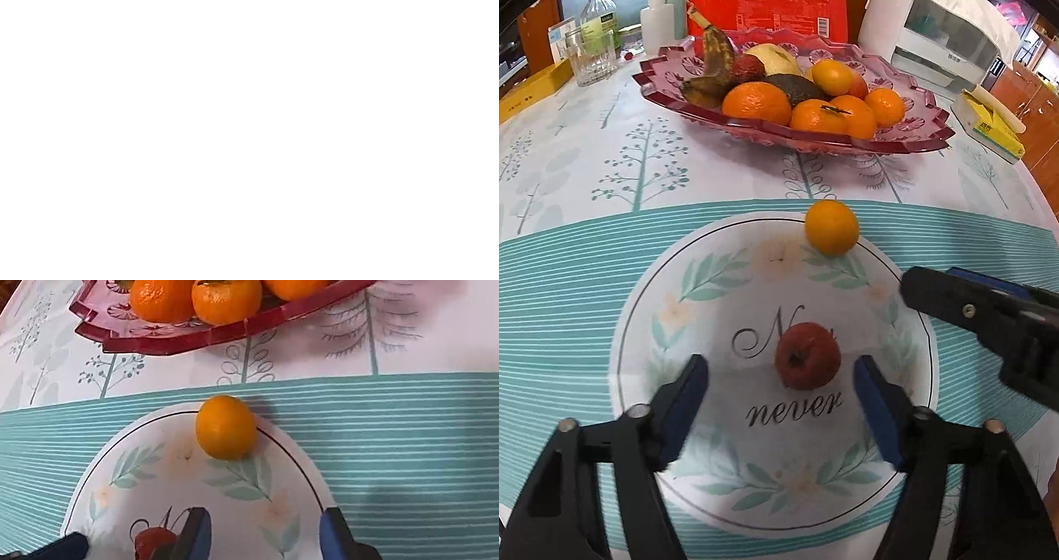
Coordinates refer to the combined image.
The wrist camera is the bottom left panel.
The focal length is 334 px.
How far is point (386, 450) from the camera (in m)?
0.163
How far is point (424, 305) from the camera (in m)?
0.186
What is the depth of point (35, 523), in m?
0.229
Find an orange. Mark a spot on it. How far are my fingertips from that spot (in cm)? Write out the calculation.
Where the fingertips would meet: pixel (267, 521), depth ≈ 12.9 cm
Orange: pixel (227, 426), depth ≈ 16.7 cm
Forward = object depth - fingertip depth = 16.7 - 12.9 = 3.8 cm
Right of the fingertips ≈ -2.0 cm
Down from the fingertips ≈ -3.8 cm
Distance = sqrt(forward^2 + right^2 + down^2) = sqrt(3.8^2 + (-2.0)^2 + (-3.8)^2) = 5.7 cm
